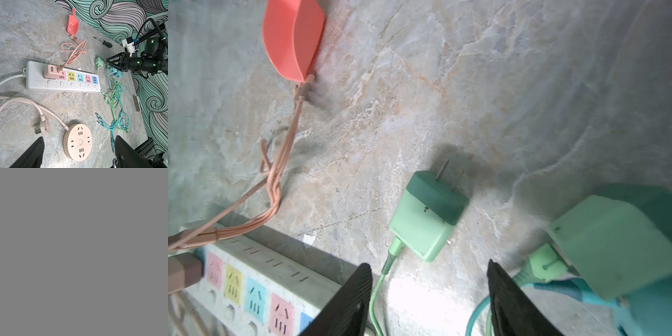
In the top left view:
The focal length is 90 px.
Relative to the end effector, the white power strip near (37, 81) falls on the left.
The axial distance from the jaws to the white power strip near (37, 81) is 18.6 centimetres.
